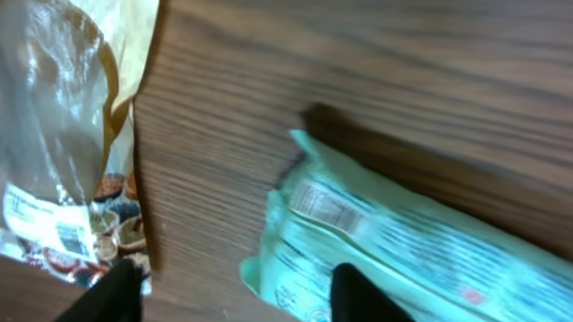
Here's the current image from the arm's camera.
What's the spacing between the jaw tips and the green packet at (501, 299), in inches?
4.0 inches
